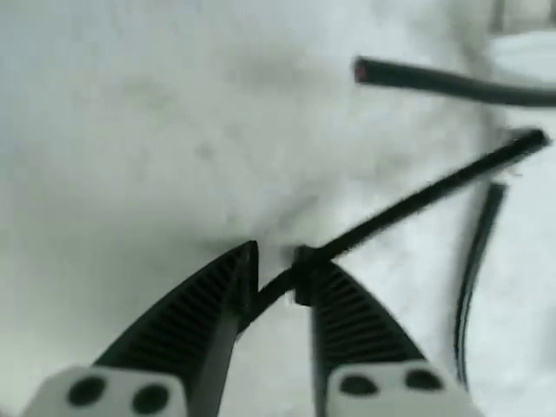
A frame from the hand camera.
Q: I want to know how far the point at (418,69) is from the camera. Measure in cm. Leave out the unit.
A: 10.7
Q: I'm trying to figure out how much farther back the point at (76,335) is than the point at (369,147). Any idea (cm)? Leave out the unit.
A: 3.0
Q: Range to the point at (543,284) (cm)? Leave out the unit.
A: 13.8
